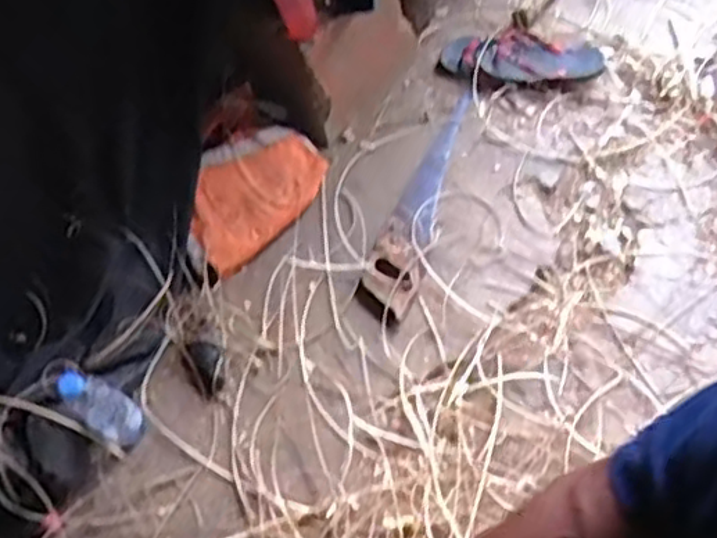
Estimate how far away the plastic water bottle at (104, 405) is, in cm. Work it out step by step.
Edges: (54, 378), (142, 437)
Actual size ≈ 17.0 cm
Size in the image = sqrt((142 - 54)^2 + (437 - 378)^2) = 106 px
Focal length ≈ 810 px
Depth = focal length * actual size / size in the image = 810 * 17.0 / 106 = 129.9 cm
